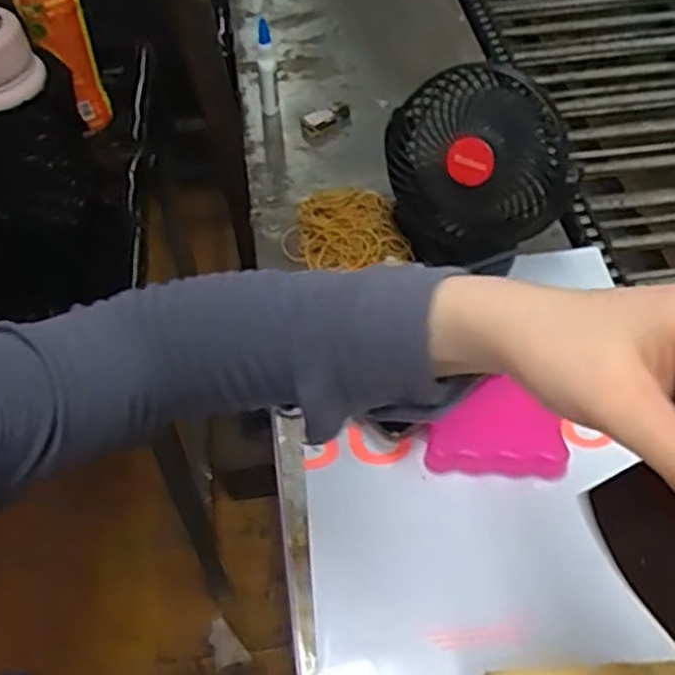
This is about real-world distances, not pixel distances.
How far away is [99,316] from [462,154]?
323 millimetres

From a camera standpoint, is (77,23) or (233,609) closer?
(77,23)

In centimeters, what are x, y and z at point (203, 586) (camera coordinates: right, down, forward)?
(-23.4, 43.4, 128.2)

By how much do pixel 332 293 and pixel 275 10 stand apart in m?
0.750

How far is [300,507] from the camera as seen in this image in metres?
0.553

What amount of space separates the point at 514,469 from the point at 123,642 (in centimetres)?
96.1

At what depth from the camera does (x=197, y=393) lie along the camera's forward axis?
1.347ft

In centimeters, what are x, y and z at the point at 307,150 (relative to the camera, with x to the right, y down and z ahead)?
(-3.3, -20.5, 82.5)

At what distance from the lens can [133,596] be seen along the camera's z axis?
50.66 inches

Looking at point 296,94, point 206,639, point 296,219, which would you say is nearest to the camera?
point 296,219

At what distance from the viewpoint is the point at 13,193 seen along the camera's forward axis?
0.719 meters

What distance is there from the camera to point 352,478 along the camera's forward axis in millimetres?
575

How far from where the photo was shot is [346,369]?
35.6 cm

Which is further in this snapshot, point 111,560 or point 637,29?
point 111,560

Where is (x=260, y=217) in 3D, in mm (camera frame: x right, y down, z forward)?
(-78, -121, 754)

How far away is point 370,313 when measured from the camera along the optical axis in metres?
0.343

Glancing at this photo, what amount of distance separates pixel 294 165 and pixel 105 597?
880 millimetres

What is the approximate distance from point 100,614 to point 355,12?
1046 millimetres

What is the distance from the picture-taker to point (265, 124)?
2.773ft

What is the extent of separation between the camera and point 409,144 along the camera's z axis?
64.9 centimetres

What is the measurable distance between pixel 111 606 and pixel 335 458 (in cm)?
88.9

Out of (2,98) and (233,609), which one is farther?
(233,609)

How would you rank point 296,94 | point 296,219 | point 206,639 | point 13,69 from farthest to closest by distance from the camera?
point 206,639 → point 296,94 → point 296,219 → point 13,69
